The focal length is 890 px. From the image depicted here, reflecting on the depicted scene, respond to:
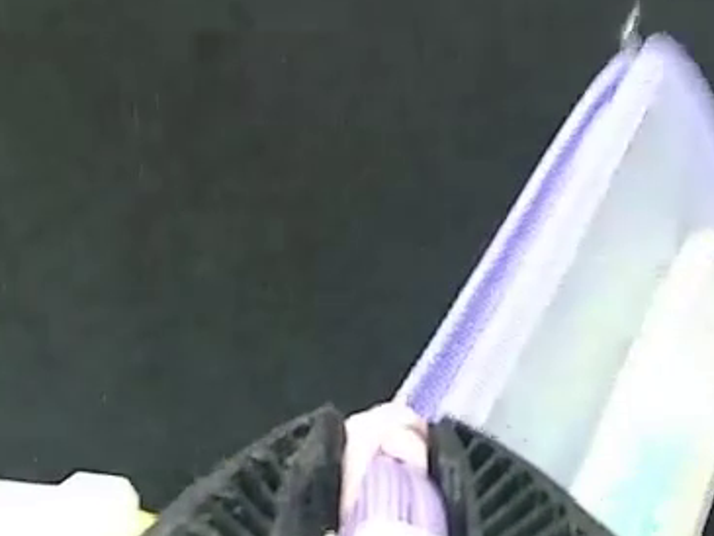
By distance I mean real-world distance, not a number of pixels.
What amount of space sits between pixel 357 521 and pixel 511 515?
1.9cm

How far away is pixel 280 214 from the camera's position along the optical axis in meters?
0.31

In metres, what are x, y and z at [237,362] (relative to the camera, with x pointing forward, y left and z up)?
(0.306, 0.041, -0.033)

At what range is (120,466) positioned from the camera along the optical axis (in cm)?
29.9

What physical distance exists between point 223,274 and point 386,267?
56mm

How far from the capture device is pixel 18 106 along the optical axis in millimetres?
314

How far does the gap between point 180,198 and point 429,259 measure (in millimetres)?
88

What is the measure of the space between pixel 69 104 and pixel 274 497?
9.30 inches

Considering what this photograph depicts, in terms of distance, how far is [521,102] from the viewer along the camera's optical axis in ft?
1.06

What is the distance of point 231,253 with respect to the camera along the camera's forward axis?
310mm

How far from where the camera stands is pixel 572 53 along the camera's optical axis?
0.33 m

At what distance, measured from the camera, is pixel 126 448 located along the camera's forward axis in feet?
0.98

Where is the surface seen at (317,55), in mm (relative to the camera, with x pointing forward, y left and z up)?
(323, 14, 76)

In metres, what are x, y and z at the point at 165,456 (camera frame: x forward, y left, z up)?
(0.300, 0.064, -0.063)

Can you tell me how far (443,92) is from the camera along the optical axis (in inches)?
12.67

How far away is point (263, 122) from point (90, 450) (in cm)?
12.6

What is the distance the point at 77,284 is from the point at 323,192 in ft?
0.29

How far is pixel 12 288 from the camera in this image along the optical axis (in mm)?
306
